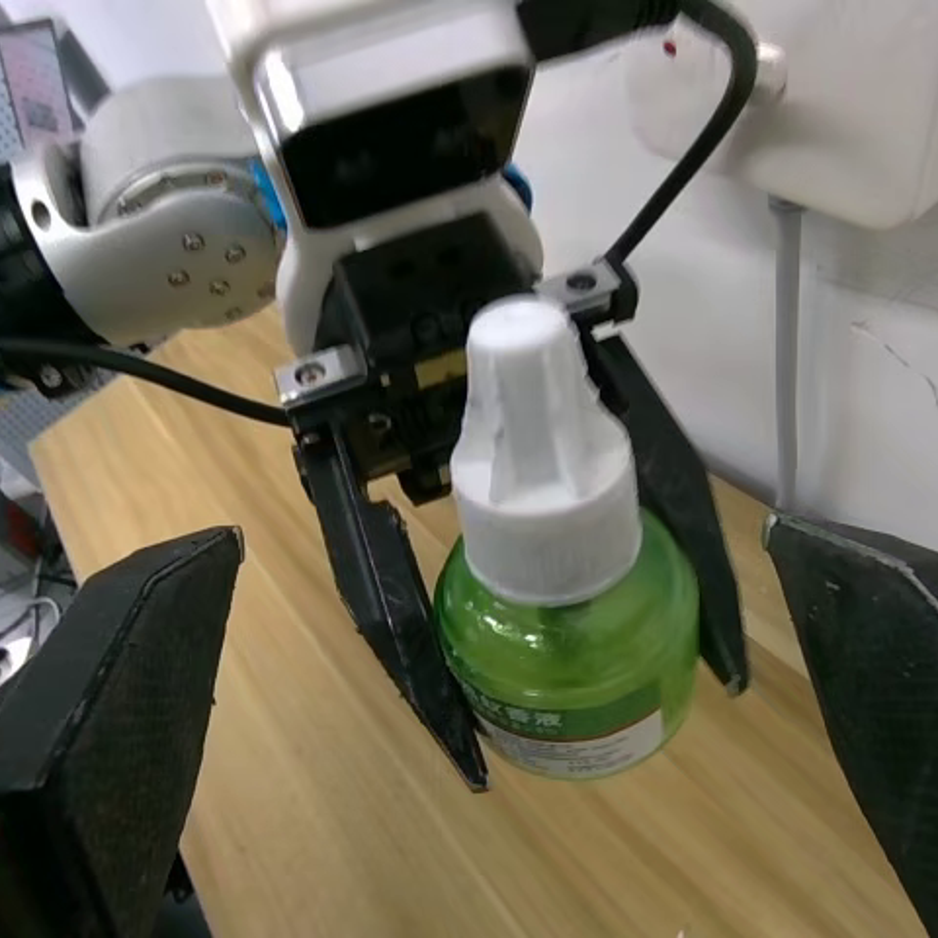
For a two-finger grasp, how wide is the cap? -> Approx. 23 millimetres
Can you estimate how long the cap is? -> Approx. 42 millimetres
